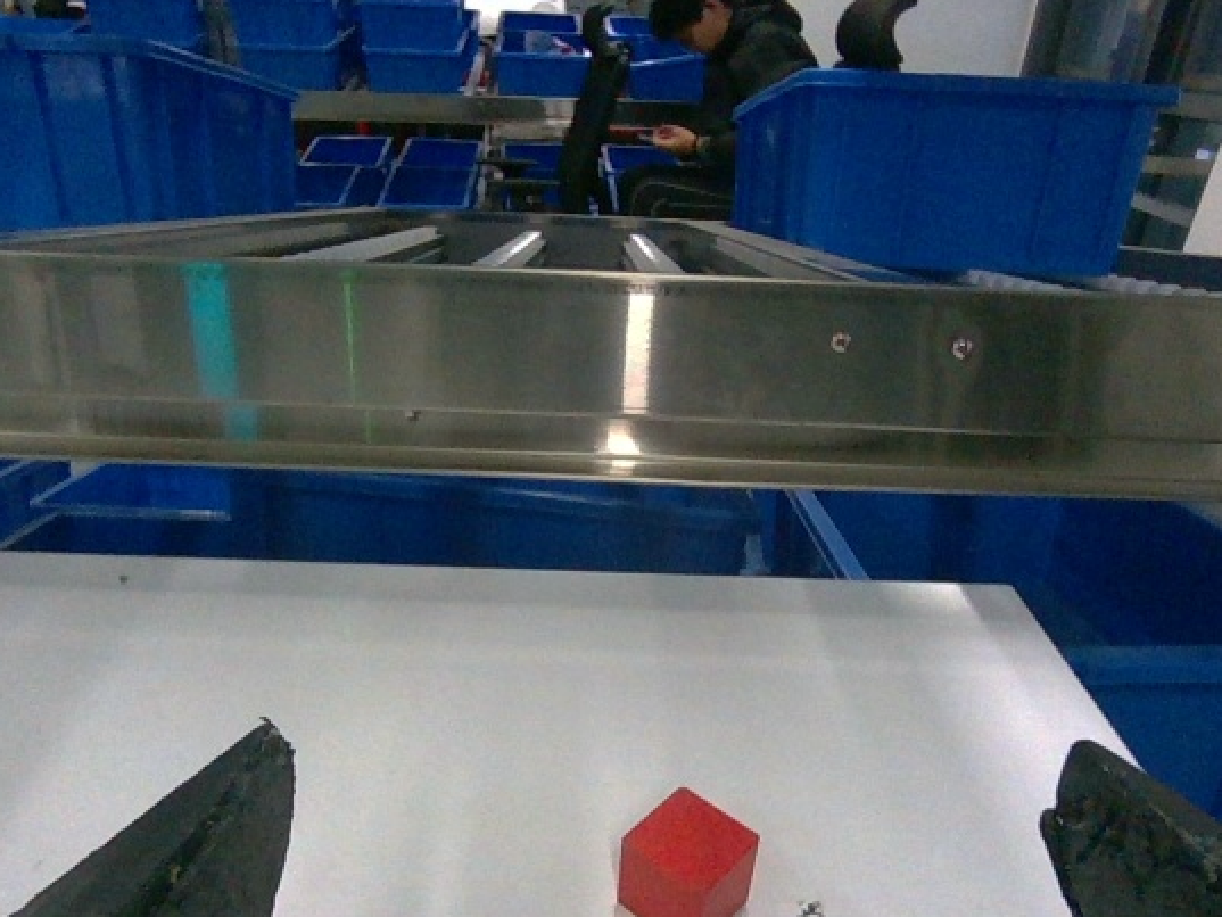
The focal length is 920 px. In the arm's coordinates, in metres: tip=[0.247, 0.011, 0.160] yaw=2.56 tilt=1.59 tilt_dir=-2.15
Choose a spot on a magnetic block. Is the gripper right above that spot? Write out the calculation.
Magnetic block: pixel (686, 870)
Spot straight below the gripper: below the picture
Error right in the picture ≈ 0.027 m
Error up in the picture ≈ 0.141 m
Picture right, in the arm's axes = (cos(yaw), sin(yaw)) = (cos(2.56), sin(2.56)) = (-0.836, 0.549)
Picture up, in the arm's axes = (-sin(yaw), cos(yaw)) = (-0.549, -0.836)
Move = error right × picture right + error up × picture up = 0.027 × (-0.836, 0.549) + 0.141 × (-0.549, -0.836) = (-0.100, -0.103) m
Target = tip + move = (0.247, 0.011) + (-0.100, -0.103) = (0.147, -0.092) m
Length of the move = √((-0.100)² + (-0.103)²) = 0.144 m
Lined up (within 0.02 m)? 0.144 ≥ 0.02, so no
